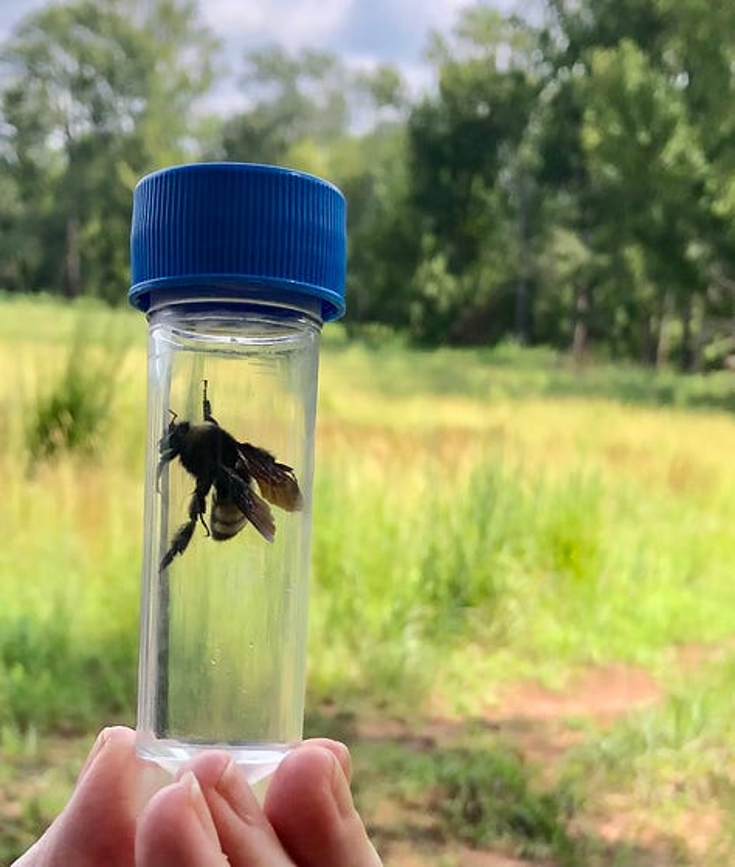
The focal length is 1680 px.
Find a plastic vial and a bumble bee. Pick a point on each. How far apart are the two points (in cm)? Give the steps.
Plastic vial: at (228, 452), depth ≈ 24.9 cm
Bumble bee: at (225, 480), depth ≈ 24.7 cm
Difference in the image plane ≈ 0.4 cm
Depth difference = 24.9 − 24.7 = 0.2 cm
Straight-line distance = √(difference in the image plane² + depth difference²) = √(0.4² + 0.2²) = 0.4 cm
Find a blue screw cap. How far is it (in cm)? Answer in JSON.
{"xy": [238, 234], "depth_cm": 23.1}
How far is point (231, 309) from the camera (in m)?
0.241
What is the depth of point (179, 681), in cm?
26.1
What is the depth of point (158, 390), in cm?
25.8
